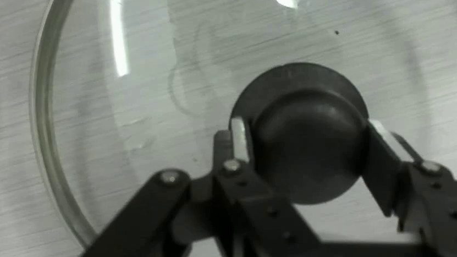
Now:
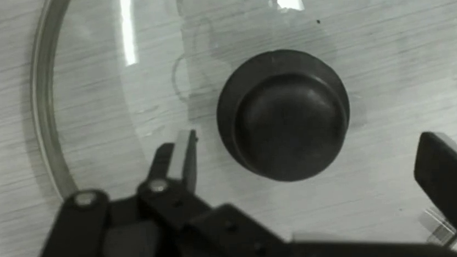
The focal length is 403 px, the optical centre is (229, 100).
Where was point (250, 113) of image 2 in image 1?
moved
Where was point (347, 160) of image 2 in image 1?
hidden
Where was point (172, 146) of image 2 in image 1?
moved
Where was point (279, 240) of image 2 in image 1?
on the gripper
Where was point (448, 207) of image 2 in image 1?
on the gripper
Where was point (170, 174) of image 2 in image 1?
on the gripper
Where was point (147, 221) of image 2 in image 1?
on the gripper
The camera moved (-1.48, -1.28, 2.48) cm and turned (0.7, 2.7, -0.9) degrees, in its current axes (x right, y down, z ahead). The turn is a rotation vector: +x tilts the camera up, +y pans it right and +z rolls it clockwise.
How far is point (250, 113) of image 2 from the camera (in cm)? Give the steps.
In image 1: it moved, so can't triangulate
Depth by eye ≈ 17.5 cm
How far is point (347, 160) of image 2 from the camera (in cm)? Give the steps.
In image 1: hidden, so can't triangulate
Depth by eye ≈ 23.1 cm
